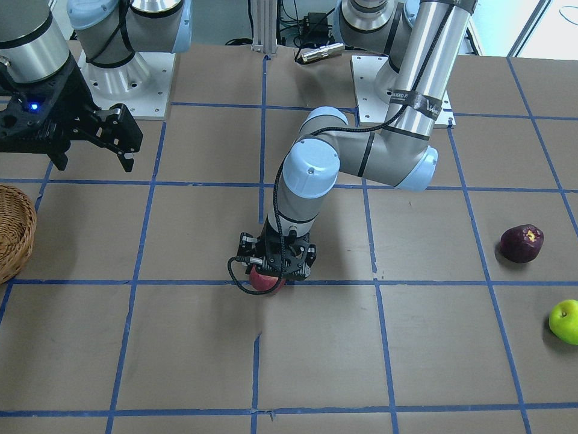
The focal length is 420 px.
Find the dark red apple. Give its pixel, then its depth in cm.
(519, 244), 85.0 cm
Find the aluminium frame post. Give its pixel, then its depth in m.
(263, 12), 1.090 m
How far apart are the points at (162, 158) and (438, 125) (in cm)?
69.7
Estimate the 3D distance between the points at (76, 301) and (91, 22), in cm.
58.3
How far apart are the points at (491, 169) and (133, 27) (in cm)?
89.2
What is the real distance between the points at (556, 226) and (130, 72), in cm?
106.8
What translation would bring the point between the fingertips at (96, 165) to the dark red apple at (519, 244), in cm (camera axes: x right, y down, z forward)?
72.9, 12.4, 27.2
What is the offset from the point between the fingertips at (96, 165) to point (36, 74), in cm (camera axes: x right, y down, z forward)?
2.1, -6.7, -16.9
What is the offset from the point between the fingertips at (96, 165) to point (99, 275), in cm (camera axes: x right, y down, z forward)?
-11.7, 18.7, 26.2
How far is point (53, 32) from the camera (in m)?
0.406
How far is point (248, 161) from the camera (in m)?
1.002
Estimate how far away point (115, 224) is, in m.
0.903
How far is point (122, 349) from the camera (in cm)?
77.5
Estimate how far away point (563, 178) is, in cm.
103.0
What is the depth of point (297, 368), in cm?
77.5
